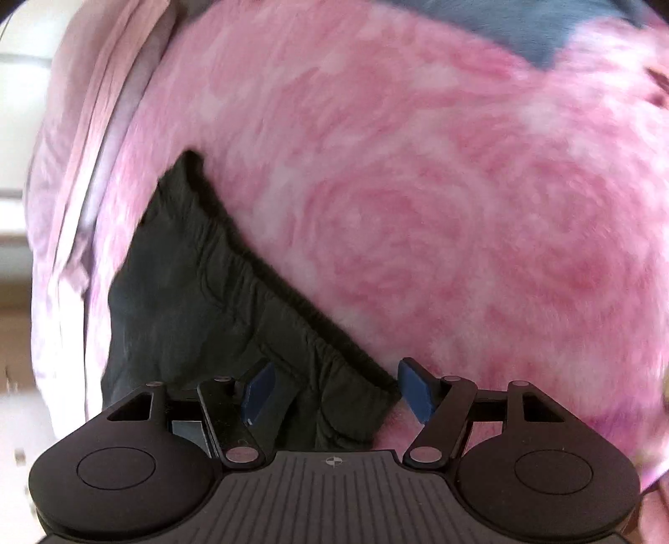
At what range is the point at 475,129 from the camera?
0.140 m

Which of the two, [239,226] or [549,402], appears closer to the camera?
[549,402]

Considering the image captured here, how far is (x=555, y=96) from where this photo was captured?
0.110 metres

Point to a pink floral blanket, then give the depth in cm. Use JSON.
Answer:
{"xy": [418, 209], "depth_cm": 16.3}

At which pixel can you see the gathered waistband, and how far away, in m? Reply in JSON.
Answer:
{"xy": [259, 293], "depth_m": 0.232}

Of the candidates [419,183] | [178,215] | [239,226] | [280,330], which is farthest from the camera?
[178,215]

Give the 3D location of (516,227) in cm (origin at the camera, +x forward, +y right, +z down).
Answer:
(13.1, 8.7, -3.1)

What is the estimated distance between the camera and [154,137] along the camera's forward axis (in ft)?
1.295

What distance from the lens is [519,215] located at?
0.129 m

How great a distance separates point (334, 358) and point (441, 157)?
134 mm

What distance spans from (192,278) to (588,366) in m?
0.318

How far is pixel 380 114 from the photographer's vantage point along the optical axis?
0.579 feet

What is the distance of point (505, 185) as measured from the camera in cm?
13.3

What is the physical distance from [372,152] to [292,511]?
0.617 feet

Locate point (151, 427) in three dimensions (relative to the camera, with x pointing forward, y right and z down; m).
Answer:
(0.060, -0.044, 0.032)

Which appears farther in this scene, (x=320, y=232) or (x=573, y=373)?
(x=320, y=232)

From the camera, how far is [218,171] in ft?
0.933

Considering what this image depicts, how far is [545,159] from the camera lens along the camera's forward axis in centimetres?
11.8

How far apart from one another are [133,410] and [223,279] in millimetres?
196
